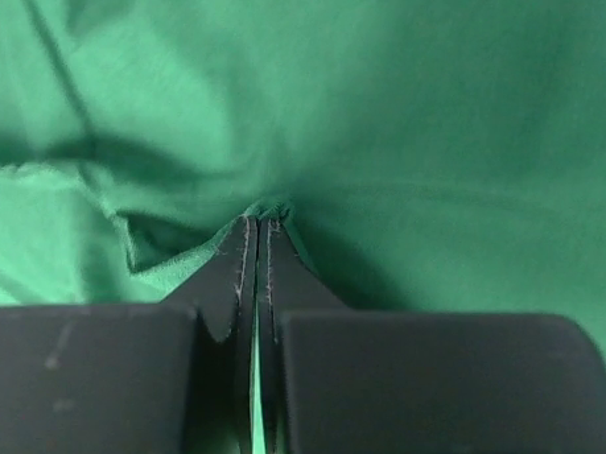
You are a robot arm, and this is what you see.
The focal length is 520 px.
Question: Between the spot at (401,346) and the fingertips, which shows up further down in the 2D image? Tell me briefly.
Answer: The spot at (401,346) is further down in the 2D image.

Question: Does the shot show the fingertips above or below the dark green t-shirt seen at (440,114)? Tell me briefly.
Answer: The fingertips appear below the dark green t-shirt seen at (440,114) in the shot.

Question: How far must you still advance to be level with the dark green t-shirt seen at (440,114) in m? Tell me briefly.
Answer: Around 0.012 m to go.

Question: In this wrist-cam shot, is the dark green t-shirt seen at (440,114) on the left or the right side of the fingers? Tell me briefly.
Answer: right

